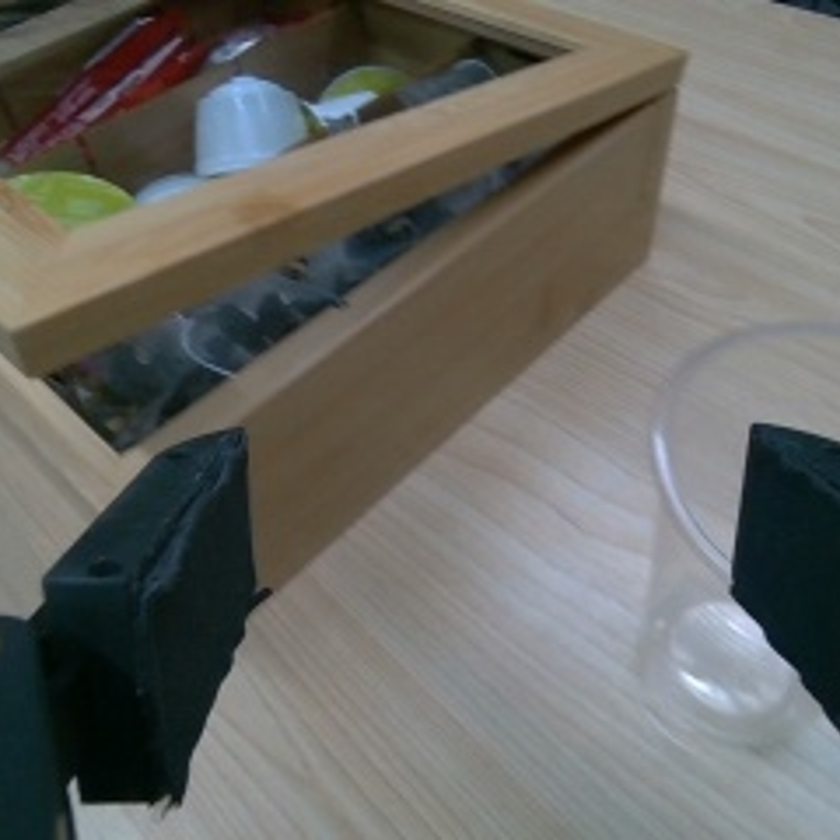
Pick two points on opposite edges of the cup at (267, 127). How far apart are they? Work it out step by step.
Real size ≈ 3.9 cm
Opposite edges: (197, 127), (306, 127)
Size in the image = 306 - 197 = 109 px
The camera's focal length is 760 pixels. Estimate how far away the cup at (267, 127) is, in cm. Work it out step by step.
Distance = focal length × real size / size in the image = 760 × 3.9 / 109 = 27.2 cm
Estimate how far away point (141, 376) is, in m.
0.207
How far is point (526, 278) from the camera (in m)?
0.249
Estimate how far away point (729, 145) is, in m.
0.364
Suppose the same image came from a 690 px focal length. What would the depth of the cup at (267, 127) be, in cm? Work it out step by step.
Distance = focal length × real size / size in the image = 690 × 3.9 / 109 = 24.7 cm
